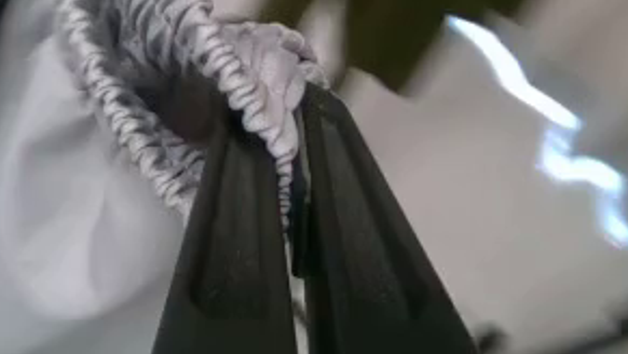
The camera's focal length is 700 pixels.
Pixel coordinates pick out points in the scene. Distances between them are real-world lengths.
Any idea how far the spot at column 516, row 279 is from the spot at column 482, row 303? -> 0.09 metres
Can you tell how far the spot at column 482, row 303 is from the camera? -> 1.24 metres
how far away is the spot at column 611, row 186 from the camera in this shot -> 1.48 metres
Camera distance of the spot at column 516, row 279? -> 1.29 metres
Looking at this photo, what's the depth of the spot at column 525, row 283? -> 1.29 metres
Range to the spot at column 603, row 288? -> 1.35 metres
